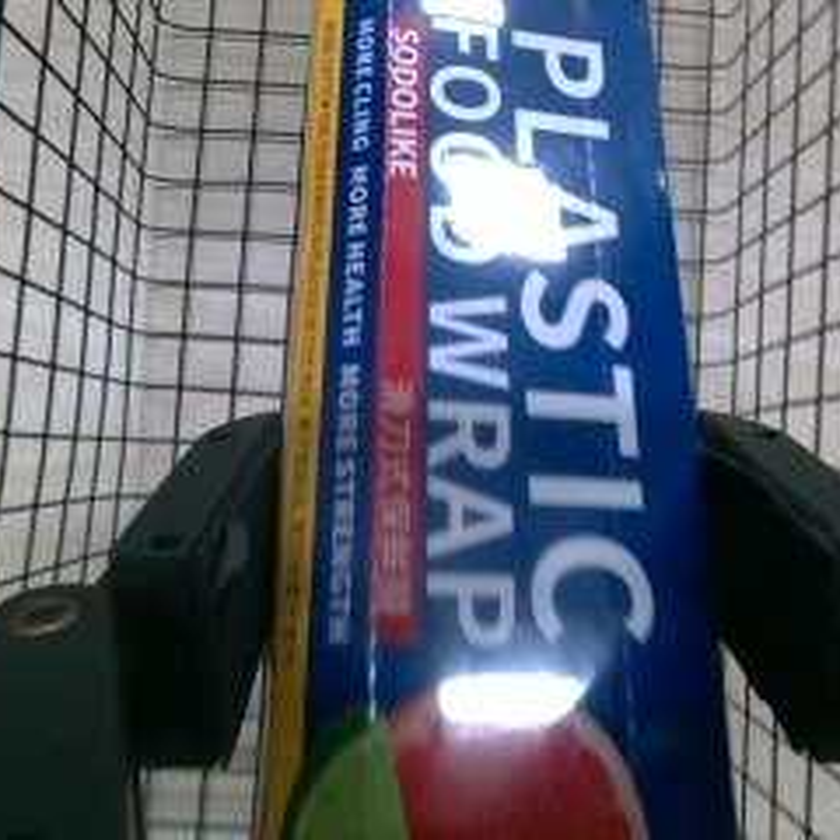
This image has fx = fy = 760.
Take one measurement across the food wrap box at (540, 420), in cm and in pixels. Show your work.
Physical span ~ 4.3 cm
Endpoints: (288, 420), (691, 420)
Apparent span = 691 - 288 = 403 px
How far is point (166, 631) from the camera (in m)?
0.067
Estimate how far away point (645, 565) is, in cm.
7.4
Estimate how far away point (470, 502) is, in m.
0.074
